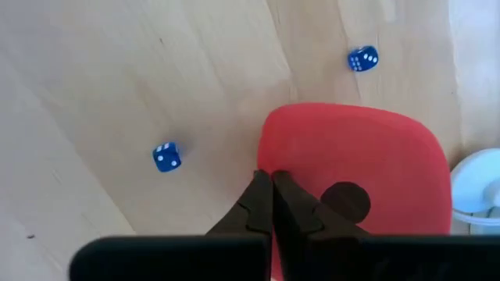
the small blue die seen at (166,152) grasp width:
15mm
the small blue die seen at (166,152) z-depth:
149mm
